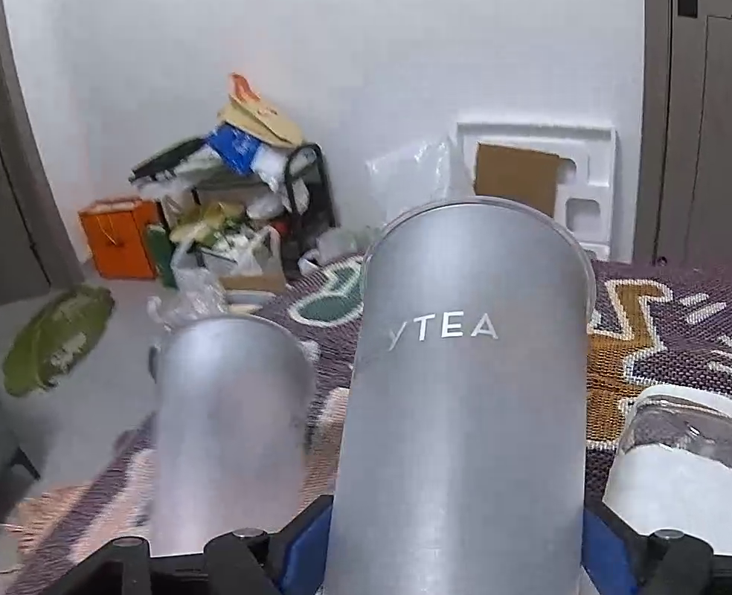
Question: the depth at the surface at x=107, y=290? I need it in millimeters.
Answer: 2315 mm

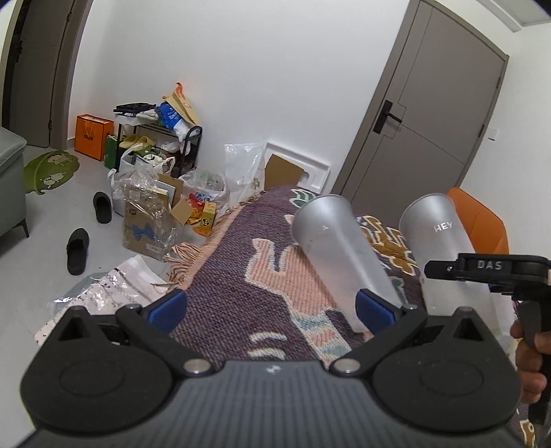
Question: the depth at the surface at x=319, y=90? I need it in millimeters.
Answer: 1426 mm

